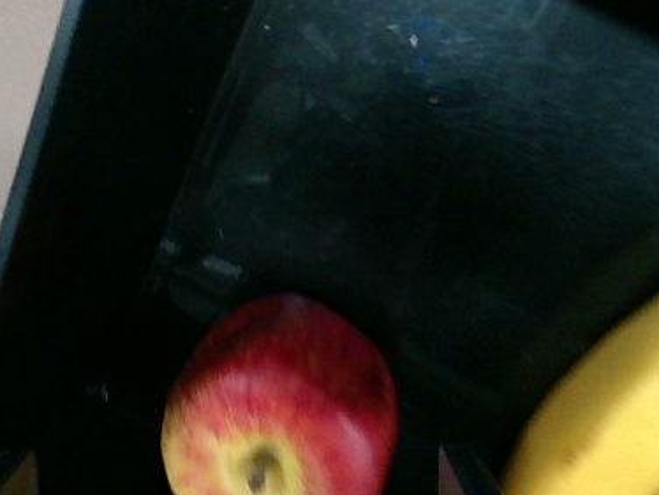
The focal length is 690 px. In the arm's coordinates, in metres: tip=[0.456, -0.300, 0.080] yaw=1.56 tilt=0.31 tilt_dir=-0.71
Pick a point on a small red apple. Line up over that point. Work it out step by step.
Small red apple: at (282, 404)
Spot straight below the gripper: (266, 401)
Offset right in the image ≈ 0.004 m
Offset up in the image ≈ -0.001 m
Image right, in the arm's axes = (cos(yaw), sin(yaw)) = (cos(1.56), sin(1.56)) = (0.011, 1.000)
Image up, in the arm's axes = (-sin(yaw), cos(yaw)) = (-1.000, 0.011)
Move = offset right × image right + offset up × image up = 0.004 × (0.011, 1.000) + (-0.001) × (-1.000, 0.011) = (0.001, 0.004) m
Target = tip + move = (0.456, -0.300) + (0.001, 0.004) = (0.457, -0.296) m
Length of the move = √(0.001² + 0.004²) = 0.004 m
Already lined up (within 0.02 m)? 0.004 < 0.02, so yes
